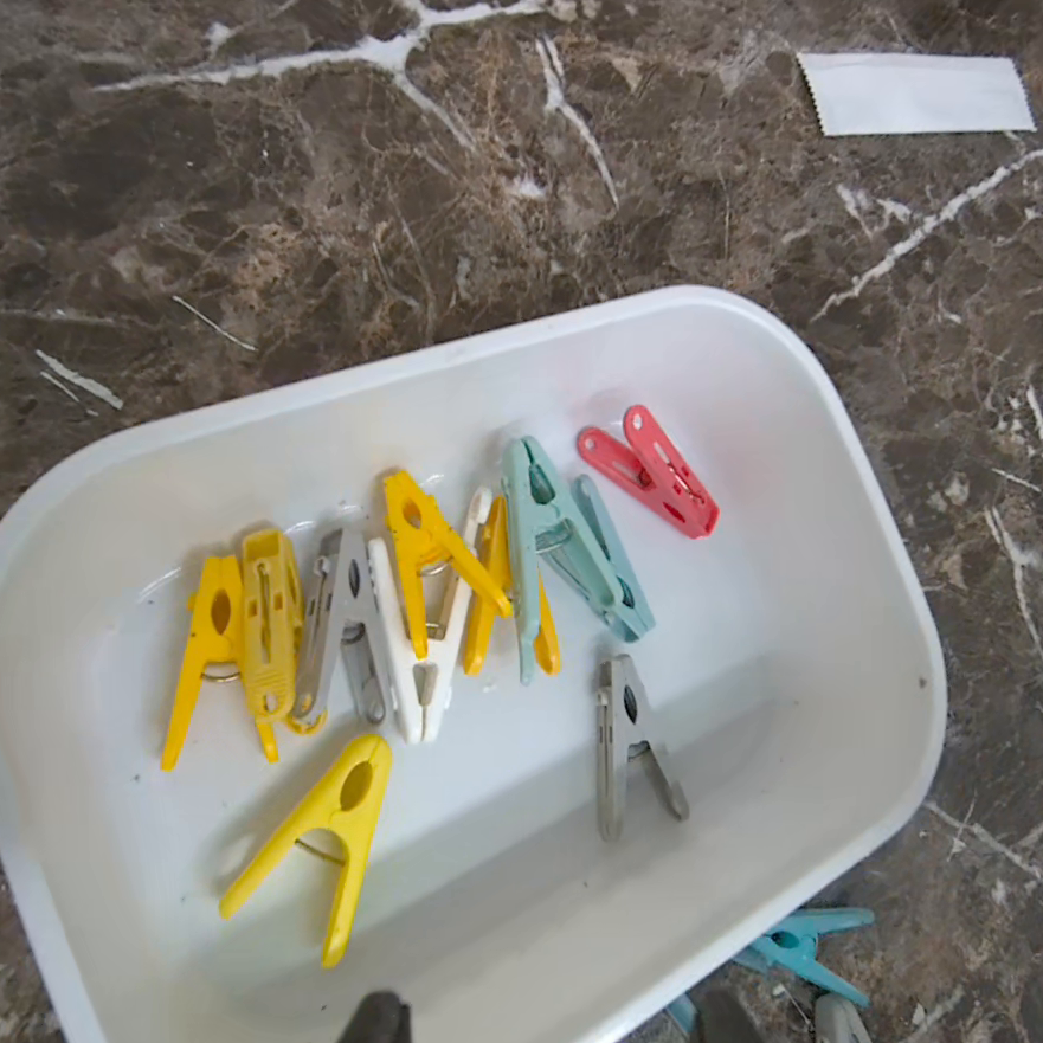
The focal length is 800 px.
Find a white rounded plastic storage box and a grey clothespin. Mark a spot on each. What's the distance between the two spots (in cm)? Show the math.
White rounded plastic storage box: pixel (529, 929), depth ≈ 24.2 cm
Grey clothespin: pixel (624, 713), depth ≈ 26.0 cm
Gap in the image plane ≈ 6.7 cm
Depth gap = 26.0 - 24.2 = 1.8 cm
Total distance = √(gap in the image plane² + depth gap²) = √(6.7² + 1.8²) = 6.9 cm
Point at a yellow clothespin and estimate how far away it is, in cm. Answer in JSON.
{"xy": [340, 806], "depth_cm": 22.0}
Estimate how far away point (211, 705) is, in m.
0.23
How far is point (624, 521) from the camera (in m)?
0.29
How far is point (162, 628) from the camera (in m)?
0.23
